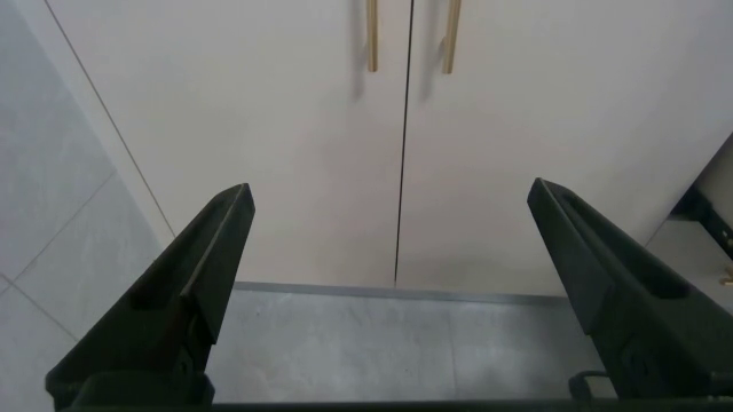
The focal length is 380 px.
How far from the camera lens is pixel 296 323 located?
862 millimetres

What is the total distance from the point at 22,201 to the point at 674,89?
78.8 cm

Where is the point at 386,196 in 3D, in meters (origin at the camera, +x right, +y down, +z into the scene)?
(0.034, -0.021, 0.586)

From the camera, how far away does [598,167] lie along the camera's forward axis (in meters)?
0.52

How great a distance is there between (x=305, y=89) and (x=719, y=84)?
484mm

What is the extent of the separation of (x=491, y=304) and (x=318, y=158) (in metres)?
0.57

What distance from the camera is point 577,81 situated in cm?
43.4

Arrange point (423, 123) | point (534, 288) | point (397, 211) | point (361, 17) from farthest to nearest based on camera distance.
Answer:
point (534, 288), point (397, 211), point (423, 123), point (361, 17)

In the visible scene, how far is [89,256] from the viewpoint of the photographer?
0.55 meters

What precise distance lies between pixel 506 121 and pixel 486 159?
63 mm

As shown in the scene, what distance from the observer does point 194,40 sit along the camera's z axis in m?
0.43

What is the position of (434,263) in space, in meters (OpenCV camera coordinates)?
(0.130, 0.101, 0.698)

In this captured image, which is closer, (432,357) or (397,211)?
(397,211)

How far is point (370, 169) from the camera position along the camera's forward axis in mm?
553

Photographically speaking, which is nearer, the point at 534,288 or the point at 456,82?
the point at 456,82

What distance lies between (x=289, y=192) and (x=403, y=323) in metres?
0.44

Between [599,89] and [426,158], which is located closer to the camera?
[599,89]

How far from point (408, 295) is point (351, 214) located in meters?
0.35

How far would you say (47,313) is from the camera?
49.2cm

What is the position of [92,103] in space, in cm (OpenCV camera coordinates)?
(-37.3, -14.5, 50.9)

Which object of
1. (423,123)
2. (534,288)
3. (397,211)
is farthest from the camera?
(534,288)

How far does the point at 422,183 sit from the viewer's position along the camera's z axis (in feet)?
1.85

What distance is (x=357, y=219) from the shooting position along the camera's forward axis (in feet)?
2.06
